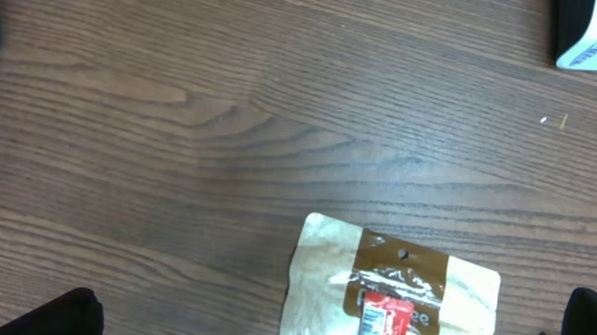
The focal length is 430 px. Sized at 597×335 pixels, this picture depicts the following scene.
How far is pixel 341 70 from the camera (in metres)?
0.330

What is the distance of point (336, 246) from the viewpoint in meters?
0.321

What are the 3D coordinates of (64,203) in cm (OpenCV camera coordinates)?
(-17.6, 2.7, 33.6)

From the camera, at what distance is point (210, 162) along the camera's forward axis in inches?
13.08

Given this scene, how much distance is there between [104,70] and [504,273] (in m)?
0.344

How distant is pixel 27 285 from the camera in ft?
1.100

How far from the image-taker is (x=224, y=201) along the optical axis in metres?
0.331

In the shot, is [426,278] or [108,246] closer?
[426,278]

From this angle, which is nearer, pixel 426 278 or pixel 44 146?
pixel 426 278

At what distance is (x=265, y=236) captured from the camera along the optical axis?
1.079ft

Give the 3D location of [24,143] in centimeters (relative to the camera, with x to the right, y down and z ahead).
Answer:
(-20.7, -1.8, 33.8)

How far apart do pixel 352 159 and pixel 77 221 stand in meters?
0.213

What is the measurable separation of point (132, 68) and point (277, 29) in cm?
11.5

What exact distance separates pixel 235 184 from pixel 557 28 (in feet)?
0.912

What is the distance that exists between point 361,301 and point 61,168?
0.244m

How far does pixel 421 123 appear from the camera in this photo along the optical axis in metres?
0.327

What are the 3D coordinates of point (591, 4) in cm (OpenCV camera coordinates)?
(19.3, -10.8, 26.9)

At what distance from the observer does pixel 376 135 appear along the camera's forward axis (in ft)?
1.075

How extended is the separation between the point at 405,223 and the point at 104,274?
23.0cm

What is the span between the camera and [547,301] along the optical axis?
0.318 meters
